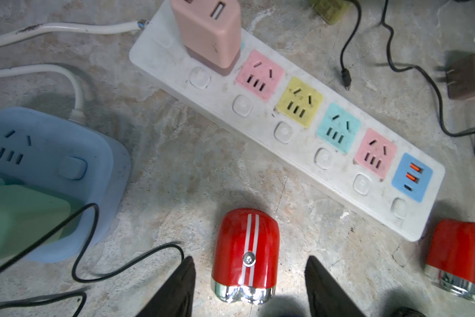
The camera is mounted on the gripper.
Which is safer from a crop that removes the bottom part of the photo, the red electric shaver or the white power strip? the white power strip
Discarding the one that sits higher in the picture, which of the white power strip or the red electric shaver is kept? the red electric shaver
